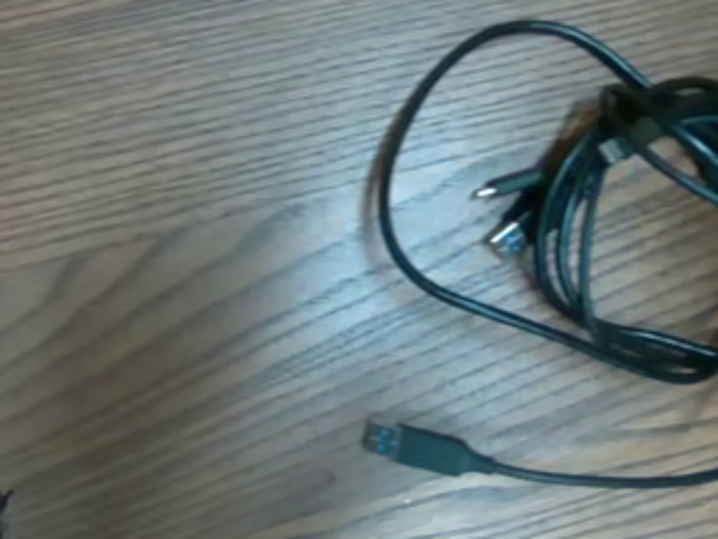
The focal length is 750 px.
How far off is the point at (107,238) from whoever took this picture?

Estimated at 28.8 cm.

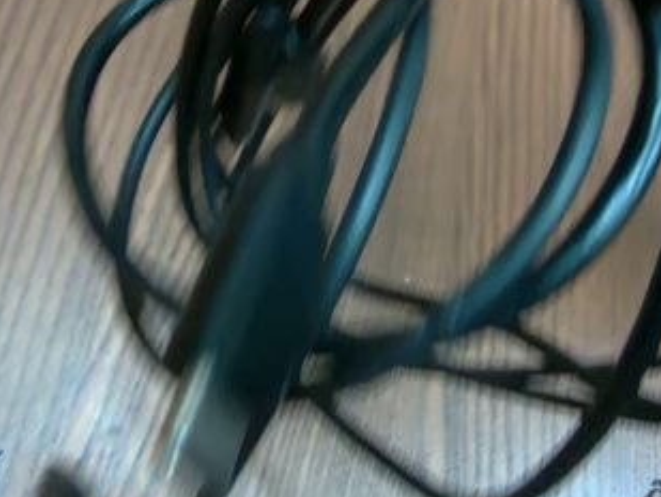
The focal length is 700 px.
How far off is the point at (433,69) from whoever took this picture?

Estimated at 42.6 cm.

